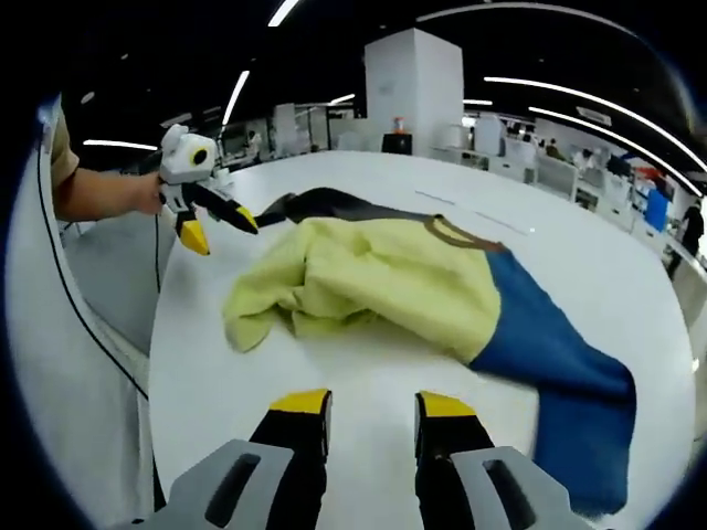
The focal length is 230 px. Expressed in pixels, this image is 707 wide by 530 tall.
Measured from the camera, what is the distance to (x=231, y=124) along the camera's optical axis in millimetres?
4085

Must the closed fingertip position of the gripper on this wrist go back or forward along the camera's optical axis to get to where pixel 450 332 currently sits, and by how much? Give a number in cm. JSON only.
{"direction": "forward", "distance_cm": 3.7}

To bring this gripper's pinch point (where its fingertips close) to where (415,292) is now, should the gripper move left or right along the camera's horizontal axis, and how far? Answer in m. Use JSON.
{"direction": "right", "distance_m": 0.030}

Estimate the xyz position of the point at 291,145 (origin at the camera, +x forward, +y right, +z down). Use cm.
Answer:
(491.5, -186.2, -345.4)

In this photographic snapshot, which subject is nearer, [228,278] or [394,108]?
[228,278]

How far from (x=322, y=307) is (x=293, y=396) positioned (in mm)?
91

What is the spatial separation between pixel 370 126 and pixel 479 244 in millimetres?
3436

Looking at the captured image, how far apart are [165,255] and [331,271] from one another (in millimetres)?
442

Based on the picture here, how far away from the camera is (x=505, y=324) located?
0.575 feet

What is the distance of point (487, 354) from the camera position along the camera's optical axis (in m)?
0.152

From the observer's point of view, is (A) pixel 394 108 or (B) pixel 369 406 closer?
(B) pixel 369 406

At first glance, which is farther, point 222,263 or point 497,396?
point 222,263

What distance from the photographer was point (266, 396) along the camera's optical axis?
5.62 inches

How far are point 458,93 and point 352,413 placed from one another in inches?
149.30

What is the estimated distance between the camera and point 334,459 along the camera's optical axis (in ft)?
0.356

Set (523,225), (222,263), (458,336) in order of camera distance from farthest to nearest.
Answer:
(523,225)
(222,263)
(458,336)

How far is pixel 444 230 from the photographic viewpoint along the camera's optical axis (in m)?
0.341

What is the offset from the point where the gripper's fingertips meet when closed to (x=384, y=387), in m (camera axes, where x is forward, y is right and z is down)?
(0.022, 0.002, 0.016)

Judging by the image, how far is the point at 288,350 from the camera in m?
0.178

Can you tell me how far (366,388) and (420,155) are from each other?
3.011 meters

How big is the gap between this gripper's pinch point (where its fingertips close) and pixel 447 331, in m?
0.066

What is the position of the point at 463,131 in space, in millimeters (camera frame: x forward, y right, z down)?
(2076, 1105, -1710)

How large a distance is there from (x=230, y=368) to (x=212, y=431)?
5.8cm

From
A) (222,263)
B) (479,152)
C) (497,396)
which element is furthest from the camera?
(479,152)

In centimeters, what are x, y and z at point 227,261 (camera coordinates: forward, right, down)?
(30.7, -20.8, -3.3)

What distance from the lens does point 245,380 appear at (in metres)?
0.153

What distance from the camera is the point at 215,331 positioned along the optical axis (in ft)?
0.636
